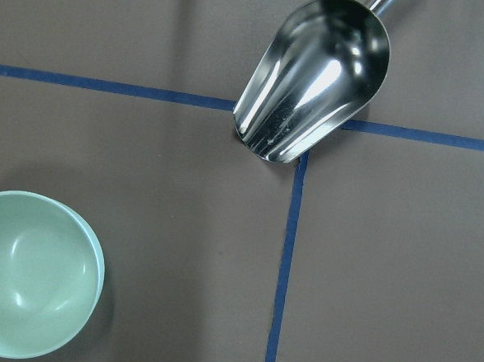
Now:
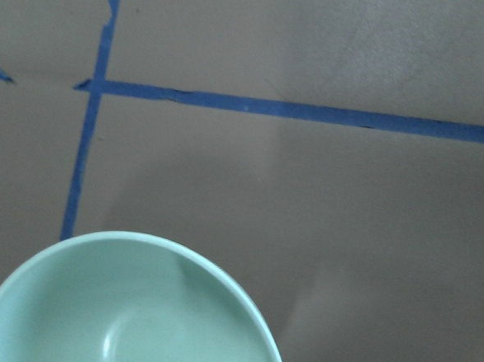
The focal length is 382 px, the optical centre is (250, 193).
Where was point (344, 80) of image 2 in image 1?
[70, 56]
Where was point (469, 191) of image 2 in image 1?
[147, 129]
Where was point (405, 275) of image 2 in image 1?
[110, 183]
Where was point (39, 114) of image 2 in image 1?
out of view
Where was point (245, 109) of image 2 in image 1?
[4, 73]
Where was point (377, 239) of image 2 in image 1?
[93, 161]
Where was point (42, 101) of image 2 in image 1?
out of view
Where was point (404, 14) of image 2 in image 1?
[108, 12]
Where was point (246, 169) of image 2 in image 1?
[7, 116]
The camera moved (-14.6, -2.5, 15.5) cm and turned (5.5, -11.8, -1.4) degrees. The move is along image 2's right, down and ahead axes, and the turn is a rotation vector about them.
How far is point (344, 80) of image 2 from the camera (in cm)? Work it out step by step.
Match in image 1: (70, 56)
Lens distortion: small
Without the rotation = (70, 56) rotated by (-5.5, 11.8, 1.4) degrees = (165, 101)
Parallax in x = 165 - 344 = -179 px
Pixels from centre = 165 - 250 = -85 px
Depth = (focal length * move right - pixels from centre * move ahead) / parallax = (382 * (-14.6) - (-85) * 15.5) / (-179) = (-5577.2 - (-1317.5)) / (-179) = -4259.7 / (-179) = 23.8 cm
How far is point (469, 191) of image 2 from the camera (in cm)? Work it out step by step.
Match in image 1: (147, 129)
Lens distortion: small
Without the rotation = (147, 129) rotated by (-5.5, 11.8, 1.4) degrees = (230, 166)
Parallax in x = 230 - 469 = -239 px
Pixels from centre = 230 - 250 = -20 px
Depth = (focal length * move right - pixels from centre * move ahead) / parallax = (382 * (-14.6) - (-20) * 15.5) / (-239) = (-5577.2 - (-310)) / (-239) = -5267.2 / (-239) = 22.0 cm
